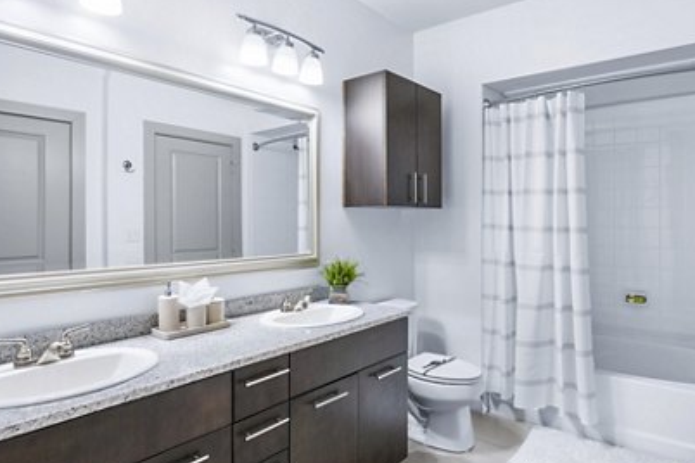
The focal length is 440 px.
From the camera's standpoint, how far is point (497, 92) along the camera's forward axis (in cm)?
306

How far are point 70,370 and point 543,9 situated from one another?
2.96 meters

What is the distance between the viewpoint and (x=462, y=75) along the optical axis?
2959 mm

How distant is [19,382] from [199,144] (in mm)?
1070

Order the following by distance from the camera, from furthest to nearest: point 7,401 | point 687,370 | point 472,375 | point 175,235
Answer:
point 687,370, point 472,375, point 175,235, point 7,401

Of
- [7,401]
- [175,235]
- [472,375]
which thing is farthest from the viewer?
[472,375]

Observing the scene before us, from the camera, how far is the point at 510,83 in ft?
9.35

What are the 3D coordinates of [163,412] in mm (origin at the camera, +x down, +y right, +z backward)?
(509, -510, -1311)

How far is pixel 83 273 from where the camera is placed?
1654 mm

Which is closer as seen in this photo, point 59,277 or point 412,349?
point 59,277

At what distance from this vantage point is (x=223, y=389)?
145 cm

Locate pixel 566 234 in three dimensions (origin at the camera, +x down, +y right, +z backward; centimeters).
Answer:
(1, 130, -249)

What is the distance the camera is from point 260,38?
210cm

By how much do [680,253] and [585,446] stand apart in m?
1.65

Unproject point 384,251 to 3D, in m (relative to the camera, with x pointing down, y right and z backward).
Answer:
(0.13, 0.26, -2.94)

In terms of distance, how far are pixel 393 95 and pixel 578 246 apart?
1.38 metres

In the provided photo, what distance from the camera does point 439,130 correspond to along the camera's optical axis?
2906 millimetres

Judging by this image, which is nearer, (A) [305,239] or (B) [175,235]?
(B) [175,235]

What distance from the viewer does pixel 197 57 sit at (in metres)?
1.99

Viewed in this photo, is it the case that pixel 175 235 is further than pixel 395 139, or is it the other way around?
pixel 395 139

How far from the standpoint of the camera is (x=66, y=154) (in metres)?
1.62

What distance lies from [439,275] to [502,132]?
42.2 inches

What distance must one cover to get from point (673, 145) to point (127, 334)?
360 cm
